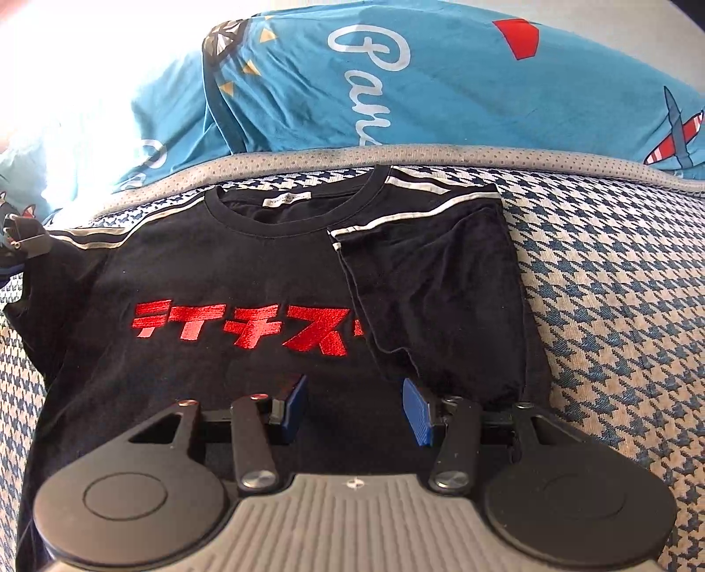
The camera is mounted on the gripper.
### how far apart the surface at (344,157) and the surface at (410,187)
about 3.4 in

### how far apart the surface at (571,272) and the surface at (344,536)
about 9.7 in

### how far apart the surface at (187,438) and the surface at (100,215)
about 16.7 in

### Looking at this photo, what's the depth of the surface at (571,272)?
about 8.4 in

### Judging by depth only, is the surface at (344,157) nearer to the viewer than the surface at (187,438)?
no

